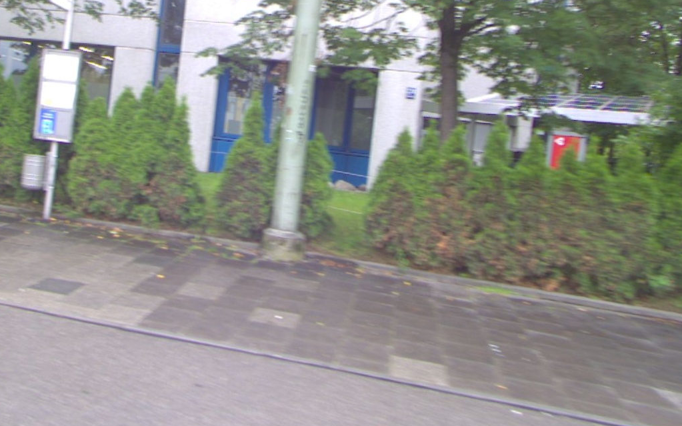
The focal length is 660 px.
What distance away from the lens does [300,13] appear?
6850 mm

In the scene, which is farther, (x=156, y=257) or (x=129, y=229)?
(x=129, y=229)

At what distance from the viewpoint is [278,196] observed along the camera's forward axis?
23.3 ft

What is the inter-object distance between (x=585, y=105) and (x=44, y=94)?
15891 mm

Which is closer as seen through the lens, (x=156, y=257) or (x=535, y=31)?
(x=156, y=257)

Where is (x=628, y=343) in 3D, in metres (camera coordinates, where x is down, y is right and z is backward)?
(1.04, 2.39, -6.17)

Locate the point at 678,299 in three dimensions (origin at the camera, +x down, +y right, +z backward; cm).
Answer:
(81, 332, -734)

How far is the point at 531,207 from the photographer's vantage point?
7.03 m

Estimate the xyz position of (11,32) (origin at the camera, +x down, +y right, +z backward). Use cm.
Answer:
(-464, -878, -1623)

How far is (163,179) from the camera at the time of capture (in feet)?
24.1

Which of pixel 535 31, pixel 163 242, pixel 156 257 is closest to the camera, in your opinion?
pixel 156 257

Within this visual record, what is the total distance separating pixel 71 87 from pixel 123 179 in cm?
125

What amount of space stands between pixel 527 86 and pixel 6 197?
723cm

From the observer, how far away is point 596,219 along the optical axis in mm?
7002

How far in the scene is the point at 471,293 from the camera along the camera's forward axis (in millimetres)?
6833

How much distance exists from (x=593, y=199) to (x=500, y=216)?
0.88 m

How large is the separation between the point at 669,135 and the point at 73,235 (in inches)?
346

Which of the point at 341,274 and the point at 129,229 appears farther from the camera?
the point at 129,229

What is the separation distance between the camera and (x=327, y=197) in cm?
736

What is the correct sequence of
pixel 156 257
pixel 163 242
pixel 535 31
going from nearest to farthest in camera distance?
pixel 156 257 → pixel 163 242 → pixel 535 31

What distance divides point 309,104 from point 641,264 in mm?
3576

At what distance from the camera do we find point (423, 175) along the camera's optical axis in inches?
282

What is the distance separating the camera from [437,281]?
7.15 metres
